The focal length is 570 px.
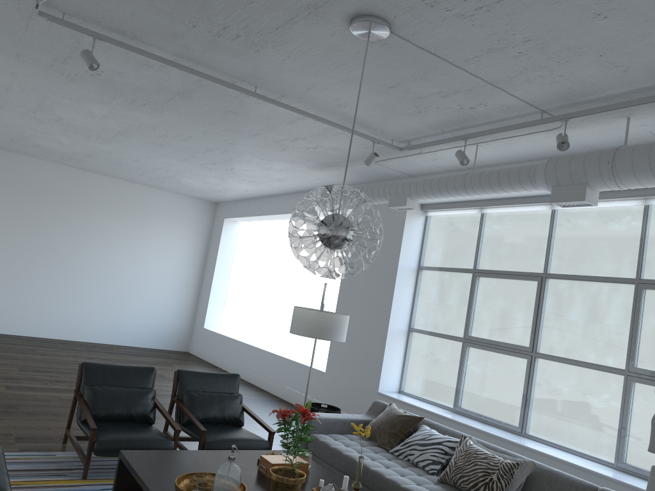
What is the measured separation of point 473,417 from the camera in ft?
19.4

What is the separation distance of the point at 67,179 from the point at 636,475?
10078 mm

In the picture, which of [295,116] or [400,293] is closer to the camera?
[295,116]

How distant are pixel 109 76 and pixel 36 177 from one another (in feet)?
20.4

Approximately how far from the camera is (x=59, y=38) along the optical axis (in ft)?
14.6

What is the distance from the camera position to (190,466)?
3.50 m

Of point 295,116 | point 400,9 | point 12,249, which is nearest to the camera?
point 400,9

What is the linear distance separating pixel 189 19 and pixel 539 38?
221 cm

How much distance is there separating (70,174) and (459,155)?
8353 millimetres

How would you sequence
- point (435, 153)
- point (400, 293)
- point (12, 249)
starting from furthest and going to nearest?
point (12, 249), point (400, 293), point (435, 153)

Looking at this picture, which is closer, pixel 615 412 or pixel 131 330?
pixel 131 330

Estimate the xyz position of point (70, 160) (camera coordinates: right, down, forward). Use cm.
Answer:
(-454, -150, 1003)

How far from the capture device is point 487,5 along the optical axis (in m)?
3.00

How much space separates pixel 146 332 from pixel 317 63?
878cm

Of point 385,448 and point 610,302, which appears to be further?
point 610,302

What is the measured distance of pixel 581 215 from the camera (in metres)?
18.7

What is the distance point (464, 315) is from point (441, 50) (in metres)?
12.8

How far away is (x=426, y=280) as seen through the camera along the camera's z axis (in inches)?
601

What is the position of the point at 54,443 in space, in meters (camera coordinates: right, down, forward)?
(-2.28, 1.65, 4.73)

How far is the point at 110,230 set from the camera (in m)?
11.1

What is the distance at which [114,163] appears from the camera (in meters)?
9.61

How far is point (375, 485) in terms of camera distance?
4.07 metres

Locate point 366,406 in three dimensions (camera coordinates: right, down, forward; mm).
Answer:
(468, 1954, 6864)
